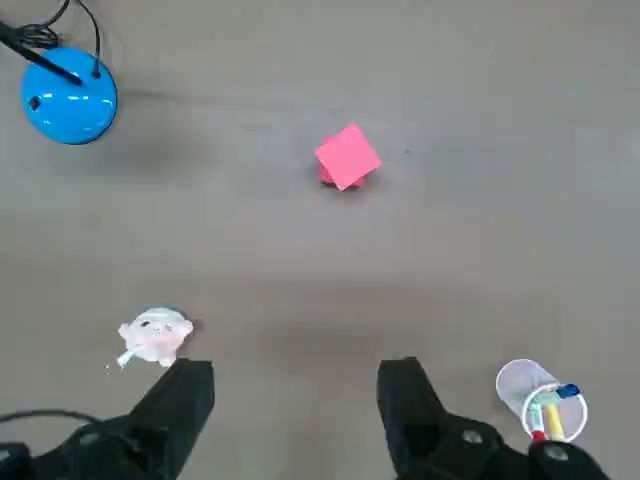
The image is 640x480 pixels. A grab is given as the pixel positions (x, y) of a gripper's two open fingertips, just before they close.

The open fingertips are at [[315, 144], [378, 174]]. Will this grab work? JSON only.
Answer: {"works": true}

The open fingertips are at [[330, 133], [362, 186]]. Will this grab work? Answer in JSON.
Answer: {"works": true}

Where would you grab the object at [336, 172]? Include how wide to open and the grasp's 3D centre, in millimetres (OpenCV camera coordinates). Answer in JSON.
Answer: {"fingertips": [[320, 178], [373, 142]], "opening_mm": 81, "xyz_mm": [30, -108, 497]}

